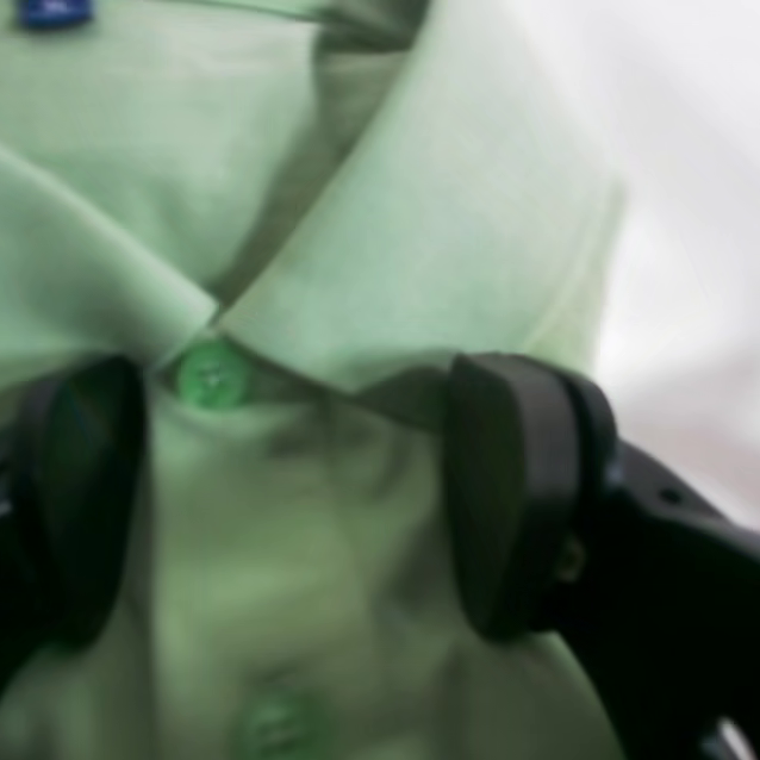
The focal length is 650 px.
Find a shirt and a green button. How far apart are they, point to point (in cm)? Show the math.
Shirt: pixel (250, 186), depth ≈ 11.1 cm
Green button: pixel (213, 367), depth ≈ 10.5 cm
Difference in the image plane ≈ 3.2 cm
Depth difference = 11.1 − 10.5 = 0.6 cm
Straight-line distance = √(difference in the image plane² + depth difference²) = √(3.2² + 0.6²) = 3.3 cm
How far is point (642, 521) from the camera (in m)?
0.074
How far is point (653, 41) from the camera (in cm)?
15.2
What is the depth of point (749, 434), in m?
0.137
